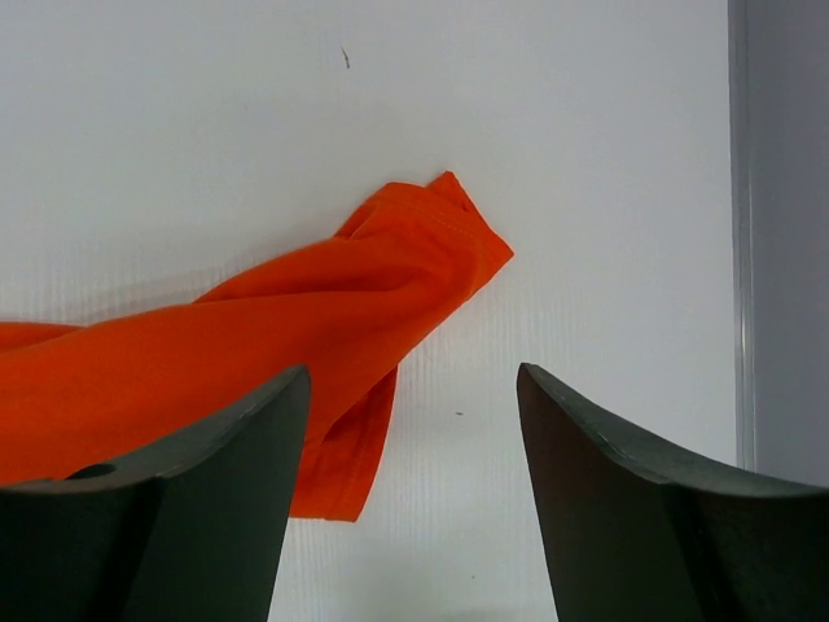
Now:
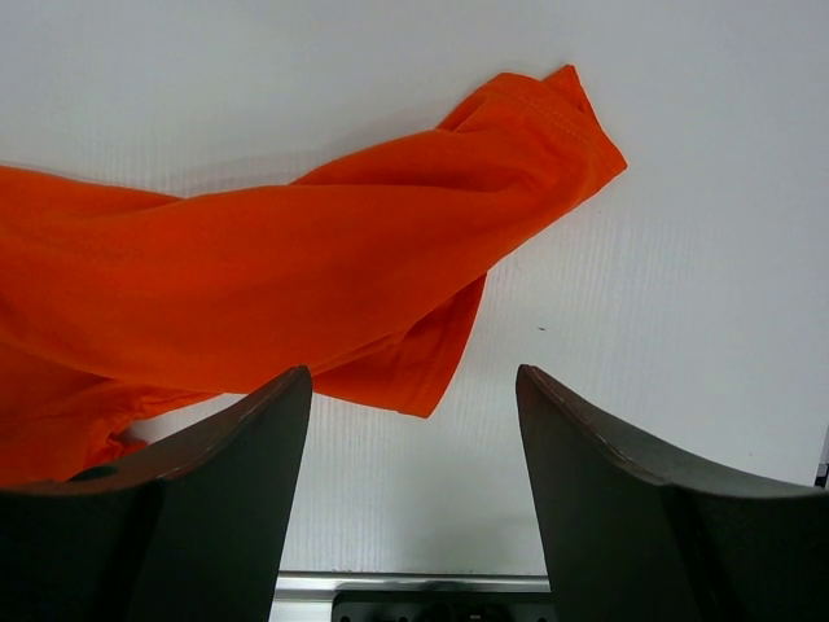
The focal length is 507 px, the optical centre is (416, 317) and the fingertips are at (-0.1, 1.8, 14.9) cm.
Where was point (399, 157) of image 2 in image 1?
[300, 266]
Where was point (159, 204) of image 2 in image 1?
[57, 334]
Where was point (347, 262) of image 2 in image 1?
[259, 372]
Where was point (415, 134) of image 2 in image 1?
[313, 244]
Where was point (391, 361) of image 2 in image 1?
[312, 468]
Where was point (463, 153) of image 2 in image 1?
[361, 258]
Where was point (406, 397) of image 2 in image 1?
[331, 502]
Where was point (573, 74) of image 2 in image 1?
[453, 179]
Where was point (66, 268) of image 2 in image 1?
out of view
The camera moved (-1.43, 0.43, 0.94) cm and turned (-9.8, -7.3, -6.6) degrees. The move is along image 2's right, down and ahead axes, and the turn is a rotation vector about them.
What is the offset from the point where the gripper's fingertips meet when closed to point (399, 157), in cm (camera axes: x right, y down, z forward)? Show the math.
Match in image 1: (300, 266)
Lens distortion: small
Without the rotation = (300, 266) rotated by (9.8, 7.3, 6.6) degrees = (375, 168)
Disparity in x = 375 − 399 = -24 px
Pixels from centre = 375 − 416 = -41 px
Depth = (focal length × move right − pixels from centre × move ahead) / disparity = (507 × (-1.43) − (-41) × 0.94) / (-24) = (-725.01 − (-38.54)) / (-24) = -686.47 / (-24) = 28.6 cm
Right of the camera = (x − centre x) × depth / focal length = (399 − 416) × 28.6 / 507 = -1.0 cm
Down from the camera = (y − centre y) × depth / focal length = (157 − 317) × 28.6 / 507 = -9.0 cm
From the fingertips = (right, down, depth) − fingertips = (-1.0, -9.0, 28.6) − (-0.1, 1.8, 14.9) = (-0.9, -10.8, 13.7) cm
Between the fingers? no
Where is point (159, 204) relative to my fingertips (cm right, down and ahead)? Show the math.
Match in image 1: (57, 334)
Lens distortion: small, but there's too little parallax to triangulate reliably
Depth ≈ 28.7 cm
Right of the camera = (x − centre x) × depth / focal length = (159 − 416) × 28.7 / 507 = -14.5 cm
Down from the camera = (y − centre y) × depth / focal length = (204 − 317) × 28.7 / 507 = -6.4 cm
From the fingertips = (right, down, depth) − fingertips = (-14.5, -6.4, 28.7) − (-0.1, 1.8, 14.9) = (-14.4, -8.2, 13.8) cm
Between the fingers? no
